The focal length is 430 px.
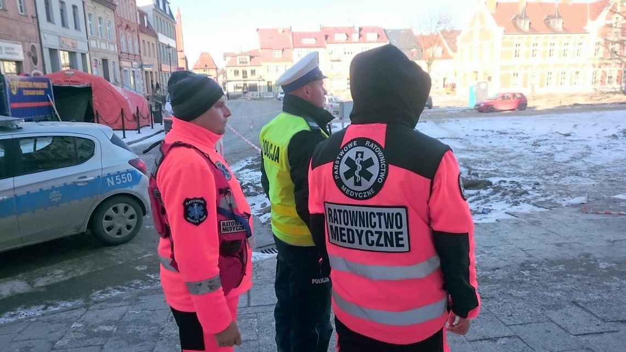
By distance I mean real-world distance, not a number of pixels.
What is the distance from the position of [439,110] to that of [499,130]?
47.1 feet

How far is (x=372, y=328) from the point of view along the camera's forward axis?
178 cm

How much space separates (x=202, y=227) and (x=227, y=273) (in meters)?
0.31

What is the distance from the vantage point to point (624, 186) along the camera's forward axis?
27.8 feet

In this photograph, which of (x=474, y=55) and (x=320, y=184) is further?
(x=474, y=55)

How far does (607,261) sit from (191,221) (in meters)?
4.64

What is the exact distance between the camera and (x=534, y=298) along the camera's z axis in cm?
372

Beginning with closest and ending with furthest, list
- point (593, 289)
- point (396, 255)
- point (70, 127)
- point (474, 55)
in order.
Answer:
point (396, 255), point (593, 289), point (70, 127), point (474, 55)

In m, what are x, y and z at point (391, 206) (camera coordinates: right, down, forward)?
(0.30, 0.12, 1.65)

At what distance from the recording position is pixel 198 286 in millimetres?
1815

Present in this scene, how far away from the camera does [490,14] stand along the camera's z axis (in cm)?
5150

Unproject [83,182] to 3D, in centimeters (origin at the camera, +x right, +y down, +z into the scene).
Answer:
(-288, 8, 532)

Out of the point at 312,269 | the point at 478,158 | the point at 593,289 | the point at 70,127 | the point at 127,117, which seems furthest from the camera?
the point at 127,117

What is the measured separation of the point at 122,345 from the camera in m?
3.22

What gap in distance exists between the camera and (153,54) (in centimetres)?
5006

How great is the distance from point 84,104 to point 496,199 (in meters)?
16.9

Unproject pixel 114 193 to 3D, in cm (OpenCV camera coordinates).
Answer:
(-263, 23, 563)

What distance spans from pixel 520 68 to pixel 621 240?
5164 centimetres

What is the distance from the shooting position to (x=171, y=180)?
1799 mm

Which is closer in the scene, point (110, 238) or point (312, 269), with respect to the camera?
point (312, 269)

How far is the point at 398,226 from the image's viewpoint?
1655 mm

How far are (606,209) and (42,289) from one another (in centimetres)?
797

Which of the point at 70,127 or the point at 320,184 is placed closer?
the point at 320,184
